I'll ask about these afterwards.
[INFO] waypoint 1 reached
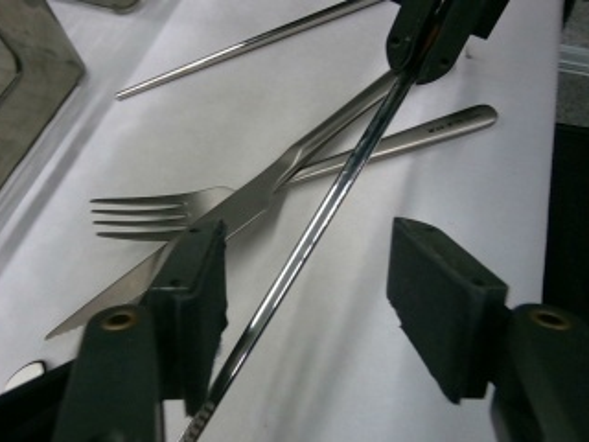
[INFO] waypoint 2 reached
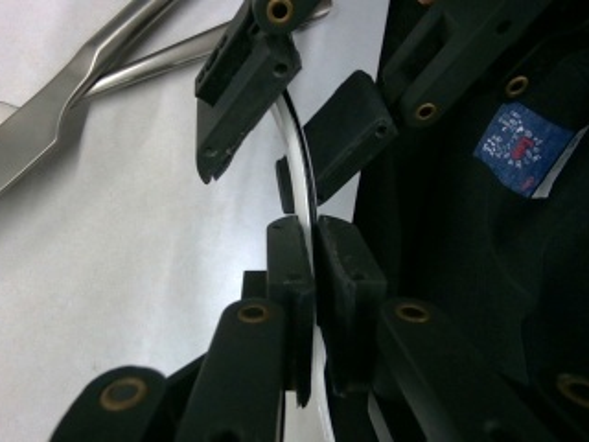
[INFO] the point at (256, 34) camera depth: 0.10 m
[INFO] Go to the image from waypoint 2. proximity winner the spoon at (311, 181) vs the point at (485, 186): The spoon at (311, 181)
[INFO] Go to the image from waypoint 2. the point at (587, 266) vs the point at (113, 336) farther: The point at (587, 266)
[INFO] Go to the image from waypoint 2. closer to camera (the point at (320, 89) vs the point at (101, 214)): The point at (101, 214)
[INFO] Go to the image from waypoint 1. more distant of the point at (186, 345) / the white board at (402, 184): The white board at (402, 184)
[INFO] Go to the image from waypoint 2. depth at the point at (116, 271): 0.14 m
